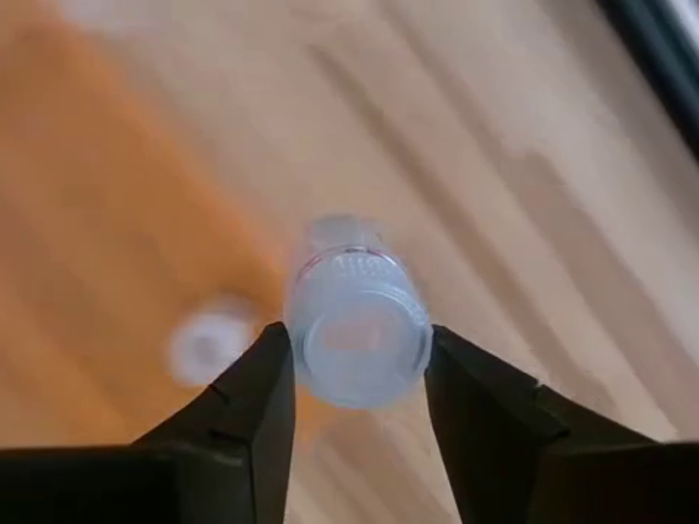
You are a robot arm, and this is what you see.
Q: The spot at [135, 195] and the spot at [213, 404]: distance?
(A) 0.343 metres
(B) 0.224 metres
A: B
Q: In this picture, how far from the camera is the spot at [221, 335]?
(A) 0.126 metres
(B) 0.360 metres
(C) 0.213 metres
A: C
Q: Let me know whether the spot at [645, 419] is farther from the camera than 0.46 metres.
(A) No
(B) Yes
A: A
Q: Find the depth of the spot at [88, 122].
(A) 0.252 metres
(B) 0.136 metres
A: A
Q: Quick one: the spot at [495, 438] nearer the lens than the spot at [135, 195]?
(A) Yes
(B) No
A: A
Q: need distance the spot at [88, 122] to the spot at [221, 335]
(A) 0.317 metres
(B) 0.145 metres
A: B
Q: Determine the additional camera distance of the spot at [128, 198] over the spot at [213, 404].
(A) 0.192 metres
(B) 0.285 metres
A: A
